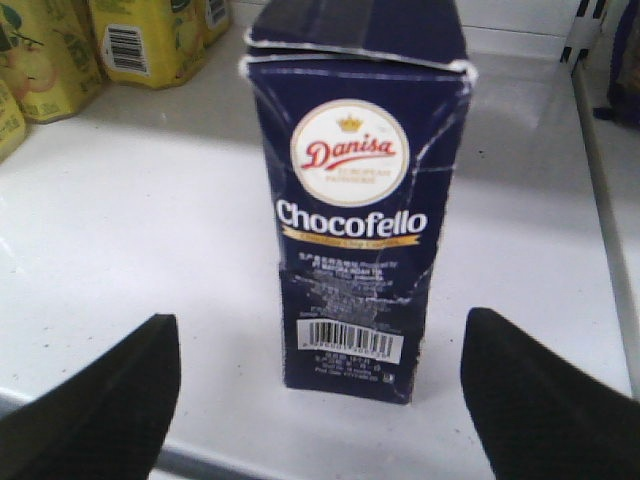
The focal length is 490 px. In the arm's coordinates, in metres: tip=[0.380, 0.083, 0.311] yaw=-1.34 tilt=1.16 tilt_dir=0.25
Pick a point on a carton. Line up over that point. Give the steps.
Carton: pixel (363, 82)
Going straight down, the gripper lands at: (322, 439)
Offset right in the picture: about 0.009 m
Offset up in the picture: about 0.018 m
Picture right, in the arm's axes = (cos(yaw), sin(yaw)) = (cos(-1.34), sin(-1.34)) = (0.229, -0.973)
Picture up, in the arm's axes = (-sin(yaw), cos(yaw)) = (0.973, 0.229)
Move = offset right * picture right + offset up * picture up = 0.009 * (0.229, -0.973) + 0.018 * (0.973, 0.229) = (0.020, -0.005) m
Goal = tip + move = (0.380, 0.083) + (0.020, -0.005) = (0.400, 0.078) m
Length of the move = sqrt(0.020^2 + (-0.005)^2) = 0.021 m
Lined up to begin with (within 0.02 m)? 0.021 >= 0.02, so no
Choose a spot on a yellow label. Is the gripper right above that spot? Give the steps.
Yellow label: pixel (150, 39)
Going straight down, the gripper lands at: (322, 439)
Offset right in the picture: about -0.105 m
Offset up in the picture: about 0.237 m
Picture right, in the arm's axes = (cos(yaw), sin(yaw)) = (cos(-1.34), sin(-1.34)) = (0.229, -0.973)
Picture up, in the arm's axes = (-sin(yaw), cos(yaw)) = (0.973, 0.229)
Move = offset right * picture right + offset up * picture up = -0.105 * (0.229, -0.973) + 0.237 * (0.973, 0.229) = (0.207, 0.156) m
Goal = tip + move = (0.380, 0.083) + (0.207, 0.156) = (0.587, 0.239) m
Length of the move = sqrt(0.207^2 + 0.156^2) = 0.259 m
Lined up (within 0.02 m)? 0.259 >= 0.02, so no
